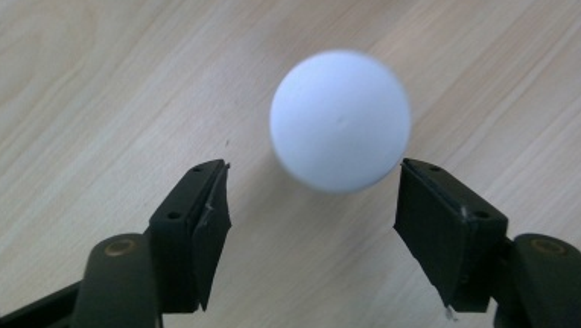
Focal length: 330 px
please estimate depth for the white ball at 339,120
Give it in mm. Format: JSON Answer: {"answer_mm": 93}
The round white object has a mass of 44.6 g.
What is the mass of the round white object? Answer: 44.6 g
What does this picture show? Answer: A black two-fingered gripper is open near a round white object on a light wooden surface.
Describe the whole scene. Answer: A smooth, round white object sits on a pale wood-grain surface. Two black gripper fingers reach in from the lower left and lower right, with the white object just beyond the gap between them. Nothing else is on the visible part of the surface.
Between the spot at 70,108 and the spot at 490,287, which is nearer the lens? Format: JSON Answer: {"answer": "spot at 490,287"}
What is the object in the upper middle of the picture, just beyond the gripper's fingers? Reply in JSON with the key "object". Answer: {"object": "round white object, possibly a ball"}
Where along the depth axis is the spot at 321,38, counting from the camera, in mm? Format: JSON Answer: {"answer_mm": 149}
